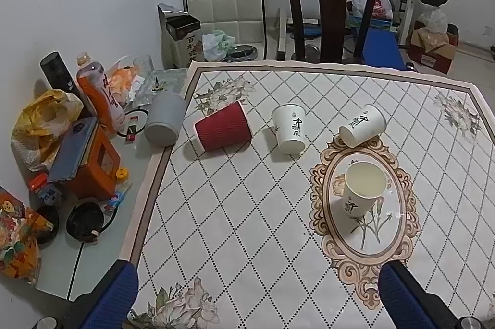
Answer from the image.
<question>If this photo were rotated 180 degrees, would the white cup located at <367, 124> end up right of centre?</question>
<answer>No</answer>
<question>Reading this image like a line of English text, which would you reach first, the white cup located at <367, 124> or the red cup located at <226, 129>?</question>
<answer>The red cup</answer>
